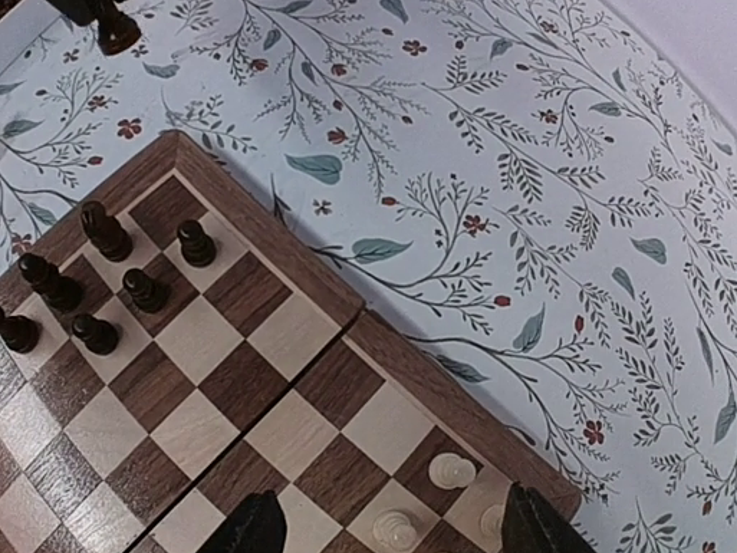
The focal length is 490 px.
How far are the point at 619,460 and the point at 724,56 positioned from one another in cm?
38.3

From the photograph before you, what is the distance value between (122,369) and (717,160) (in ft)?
1.493

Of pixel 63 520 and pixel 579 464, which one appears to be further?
pixel 579 464

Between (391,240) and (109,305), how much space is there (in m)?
0.149

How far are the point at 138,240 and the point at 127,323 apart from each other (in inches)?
1.63

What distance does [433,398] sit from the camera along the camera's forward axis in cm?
21.4

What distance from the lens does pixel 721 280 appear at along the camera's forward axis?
294mm

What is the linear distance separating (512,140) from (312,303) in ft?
0.583

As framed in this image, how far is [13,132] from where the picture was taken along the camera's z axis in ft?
0.836

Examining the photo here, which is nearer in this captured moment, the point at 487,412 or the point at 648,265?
the point at 487,412

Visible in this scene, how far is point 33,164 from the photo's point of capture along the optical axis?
0.819 ft

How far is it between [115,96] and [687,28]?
49.4 cm

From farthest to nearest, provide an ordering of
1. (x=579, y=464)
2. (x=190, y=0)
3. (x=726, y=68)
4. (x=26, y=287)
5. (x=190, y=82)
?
(x=726, y=68) → (x=190, y=0) → (x=190, y=82) → (x=579, y=464) → (x=26, y=287)

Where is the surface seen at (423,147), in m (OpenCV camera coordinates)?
(0.033, -0.079, 0.290)

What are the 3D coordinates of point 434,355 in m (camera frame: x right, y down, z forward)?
(0.034, 0.041, 0.247)

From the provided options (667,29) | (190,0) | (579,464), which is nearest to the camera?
(579,464)

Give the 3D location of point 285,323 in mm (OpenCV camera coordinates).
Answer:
(-37, 21, 216)

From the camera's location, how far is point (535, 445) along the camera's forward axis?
237 mm

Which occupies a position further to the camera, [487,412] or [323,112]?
[323,112]

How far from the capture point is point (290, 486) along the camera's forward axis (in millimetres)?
192

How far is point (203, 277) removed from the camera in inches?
8.56

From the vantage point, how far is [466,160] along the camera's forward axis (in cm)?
29.2

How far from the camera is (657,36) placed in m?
0.390
